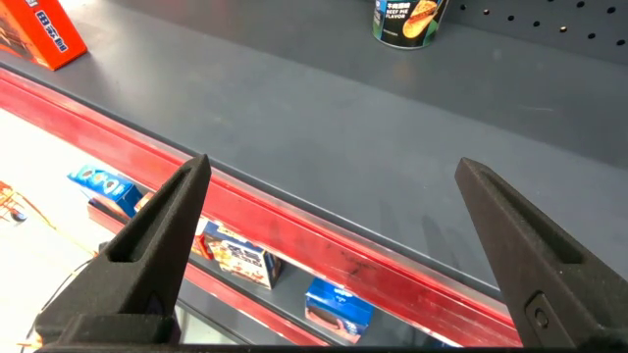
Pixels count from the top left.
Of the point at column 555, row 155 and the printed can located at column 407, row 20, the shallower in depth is the point at column 555, row 155.
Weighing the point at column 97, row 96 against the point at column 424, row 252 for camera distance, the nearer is the point at column 424, row 252.
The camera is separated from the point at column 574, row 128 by 27.9 cm.
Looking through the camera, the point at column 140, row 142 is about 24.9 cm away.
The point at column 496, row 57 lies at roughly 34.1 cm from the camera.
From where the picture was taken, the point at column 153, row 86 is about 29.6 cm away.
